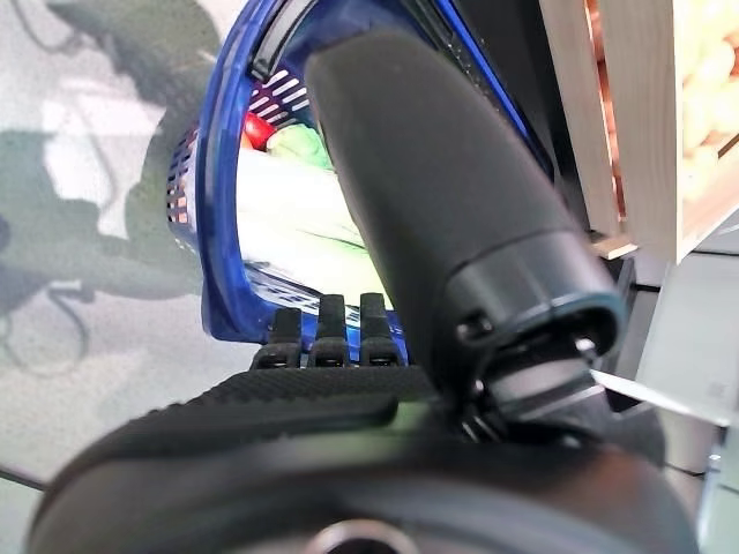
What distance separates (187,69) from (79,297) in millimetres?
314

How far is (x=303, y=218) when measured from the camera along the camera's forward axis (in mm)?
408

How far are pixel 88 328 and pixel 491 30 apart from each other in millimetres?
564

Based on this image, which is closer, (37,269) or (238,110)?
(238,110)

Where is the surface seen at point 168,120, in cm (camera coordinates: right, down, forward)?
(-25.2, -19.2, 45.0)

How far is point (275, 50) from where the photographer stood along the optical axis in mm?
197

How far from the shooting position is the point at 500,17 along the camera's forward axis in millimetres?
341

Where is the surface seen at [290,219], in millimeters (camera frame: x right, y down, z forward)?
(-86, -58, 403)

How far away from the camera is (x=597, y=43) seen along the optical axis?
319 millimetres

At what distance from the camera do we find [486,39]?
0.357 metres

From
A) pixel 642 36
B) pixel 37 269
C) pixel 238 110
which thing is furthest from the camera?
pixel 37 269

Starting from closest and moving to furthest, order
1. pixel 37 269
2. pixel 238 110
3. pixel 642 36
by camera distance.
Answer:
pixel 238 110, pixel 642 36, pixel 37 269

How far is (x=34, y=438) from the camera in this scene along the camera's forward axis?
40.5cm

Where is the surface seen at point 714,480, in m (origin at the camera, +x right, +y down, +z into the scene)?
(1.306, 0.788, 1.274)

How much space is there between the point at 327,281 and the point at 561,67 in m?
0.348

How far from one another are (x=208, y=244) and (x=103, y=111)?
345 millimetres

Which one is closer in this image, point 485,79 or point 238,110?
point 238,110

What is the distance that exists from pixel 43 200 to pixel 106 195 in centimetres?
5.9

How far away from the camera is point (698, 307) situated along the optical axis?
1409 millimetres

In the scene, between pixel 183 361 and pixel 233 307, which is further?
pixel 183 361

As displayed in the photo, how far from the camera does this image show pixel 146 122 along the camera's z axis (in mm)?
434

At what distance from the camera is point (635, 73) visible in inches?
12.22

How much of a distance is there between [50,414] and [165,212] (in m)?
0.278
